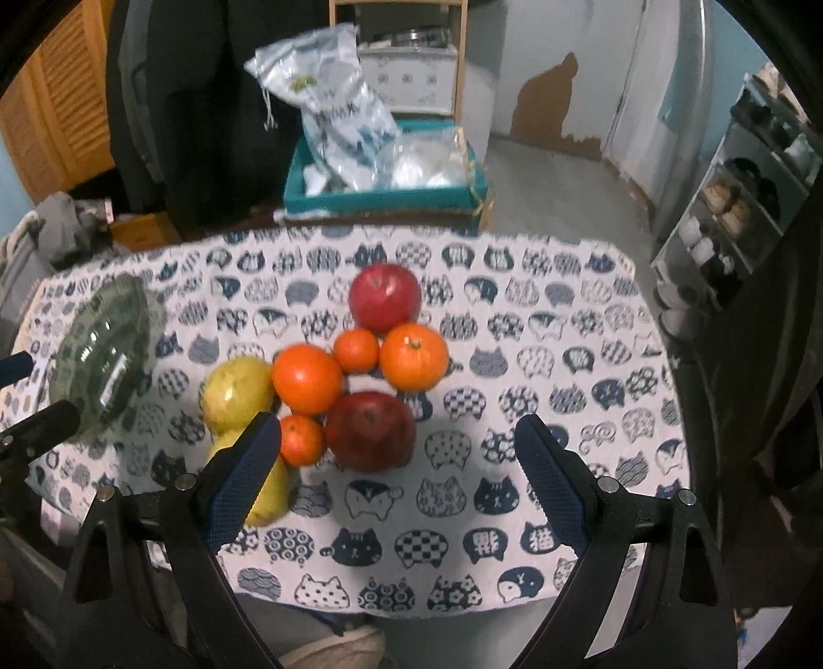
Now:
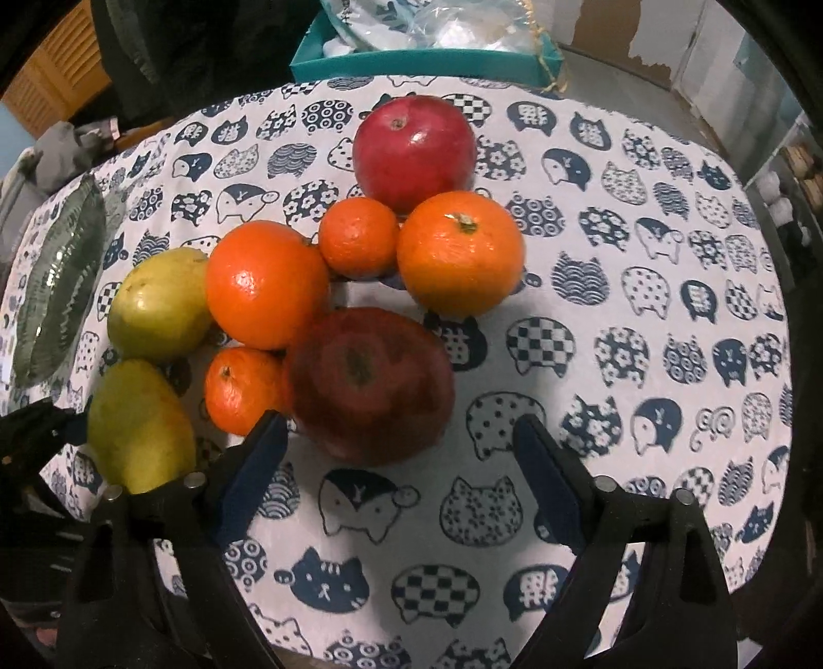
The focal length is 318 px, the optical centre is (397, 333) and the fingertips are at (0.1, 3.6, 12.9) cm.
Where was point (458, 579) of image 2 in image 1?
[433, 537]
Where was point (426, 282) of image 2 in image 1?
[396, 376]
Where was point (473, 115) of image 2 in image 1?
[419, 259]
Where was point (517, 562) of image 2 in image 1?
[468, 526]
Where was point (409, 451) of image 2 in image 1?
[395, 467]
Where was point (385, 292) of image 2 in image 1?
[374, 381]
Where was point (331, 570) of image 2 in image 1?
[357, 538]
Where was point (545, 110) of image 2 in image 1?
[467, 249]
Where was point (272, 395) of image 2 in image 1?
[319, 441]
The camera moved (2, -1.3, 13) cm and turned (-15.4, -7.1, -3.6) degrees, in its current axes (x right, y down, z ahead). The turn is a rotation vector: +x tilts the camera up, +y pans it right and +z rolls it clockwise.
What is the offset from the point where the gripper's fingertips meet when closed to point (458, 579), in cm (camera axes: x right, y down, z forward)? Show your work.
Same point in image 1: (433, 537)
Lens distortion: too large to triangulate
Depth by eye: about 11.5 cm
Right of the camera: about 2.8 cm
Down from the camera: about 11.7 cm
From the fingertips = (right, down, depth) - fingertips = (2.8, 11.7, 11.5) - (0.1, 3.6, 12.9) = (2.7, 8.1, -1.4) cm
Is that point where the fingertips would close? no
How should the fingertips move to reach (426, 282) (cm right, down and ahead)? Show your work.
Same point in image 1: (396, 376)
Lens distortion: small
Corrected for the turn = (396, 376) rotated by (15.4, 7.1, 3.6) degrees = (436, 291)
Disparity in x = 436 - 426 = 10 px
Pixels from centre = 436 - 397 = 39 px
Depth = (focal length * move right - pixels from centre * move ahead) / disparity = (318 * 2 - 39 * 13) / 10 = (636 - 507) / 10 = 129 / 10 = 12.9 cm
Right of the camera = (x - centre x) * depth / focal length = (426 - 397) * 12.9 / 318 = 1.2 cm
Down from the camera = (y - centre y) * depth / focal length = (282 - 333) * 12.9 / 318 = -2.1 cm
From the fingertips = (right, down, depth) - fingertips = (1.2, -2.1, 12.9) - (0.1, 3.6, 12.9) = (1.1, -5.7, 0.0) cm
Is that point where the fingertips would close? no
